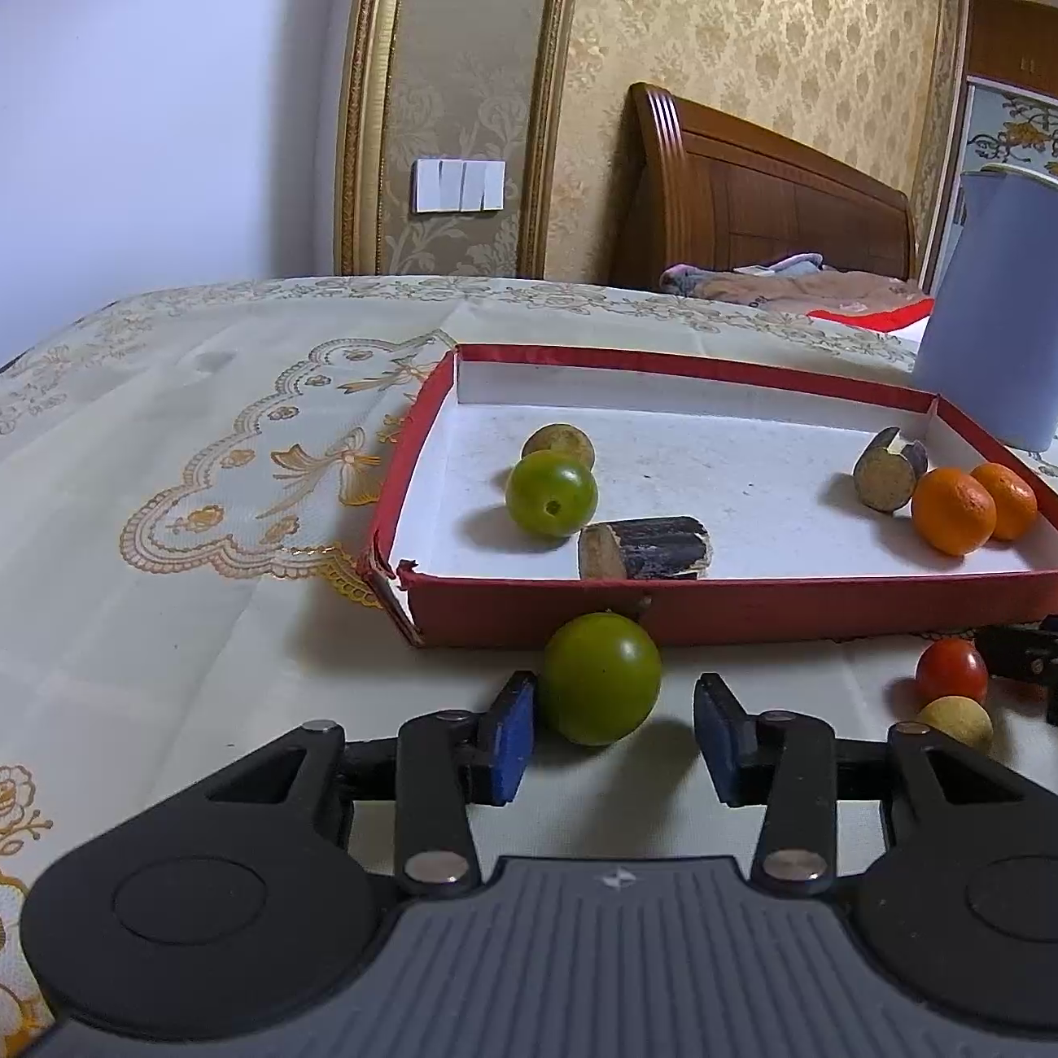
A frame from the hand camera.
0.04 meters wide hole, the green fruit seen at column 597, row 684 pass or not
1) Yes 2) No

1

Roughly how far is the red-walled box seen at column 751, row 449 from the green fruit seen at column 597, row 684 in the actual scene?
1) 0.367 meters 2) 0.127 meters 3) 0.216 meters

3

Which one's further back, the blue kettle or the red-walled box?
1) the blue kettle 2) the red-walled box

1

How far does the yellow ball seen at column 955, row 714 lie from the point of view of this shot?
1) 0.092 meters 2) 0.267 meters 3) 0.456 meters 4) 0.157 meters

4

